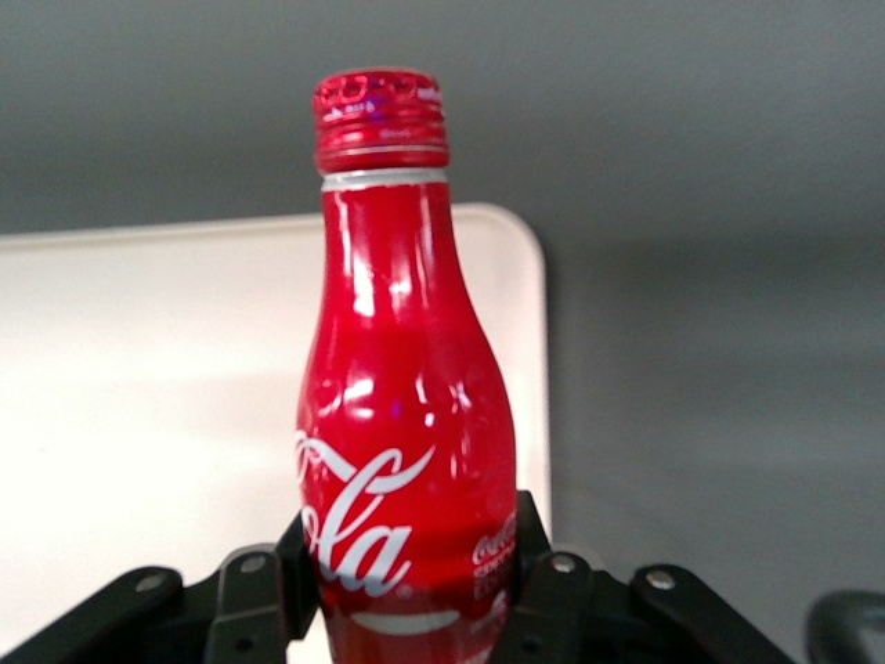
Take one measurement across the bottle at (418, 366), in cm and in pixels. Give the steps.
Actual span ≈ 3.7 cm
Opposite edges: (307, 366), (497, 366)
Span in the image = 497 − 307 = 190 px
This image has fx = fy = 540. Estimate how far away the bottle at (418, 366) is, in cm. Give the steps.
Distance = focal length × actual span ÷ span in the image = 540 × 3.7 ÷ 190 = 10.5 cm
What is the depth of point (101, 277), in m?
0.31
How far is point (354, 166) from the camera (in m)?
0.10
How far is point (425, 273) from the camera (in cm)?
9.8
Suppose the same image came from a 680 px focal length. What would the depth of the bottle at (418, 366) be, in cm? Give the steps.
Distance = focal length × actual span ÷ span in the image = 680 × 3.7 ÷ 190 = 13.2 cm
